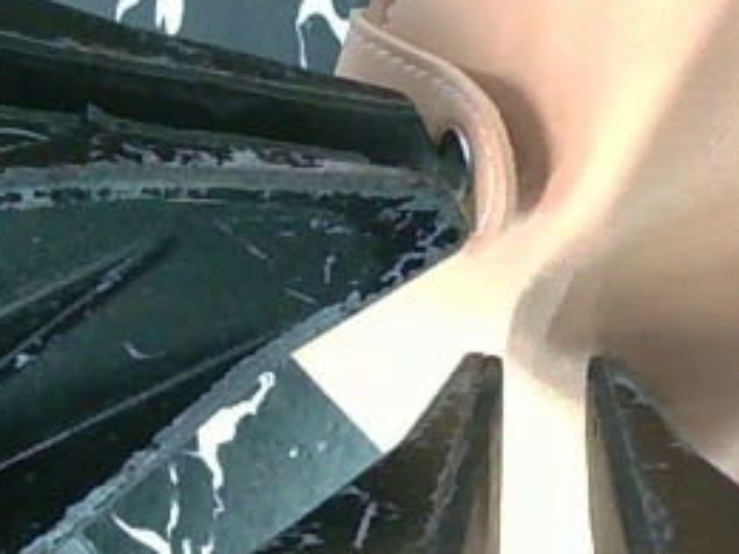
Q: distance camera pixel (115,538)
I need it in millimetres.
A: The depth is 290 millimetres.
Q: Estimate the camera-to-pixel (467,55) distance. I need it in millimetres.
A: 141 millimetres.
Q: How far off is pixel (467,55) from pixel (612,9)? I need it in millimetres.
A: I get 24 millimetres.
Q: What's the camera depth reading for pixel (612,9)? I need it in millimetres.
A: The depth is 122 millimetres.
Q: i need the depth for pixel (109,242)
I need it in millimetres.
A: Its depth is about 120 millimetres.
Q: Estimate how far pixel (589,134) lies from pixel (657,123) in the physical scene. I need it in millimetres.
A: ~10 millimetres
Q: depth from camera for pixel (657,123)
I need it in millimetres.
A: Maybe 121 millimetres.
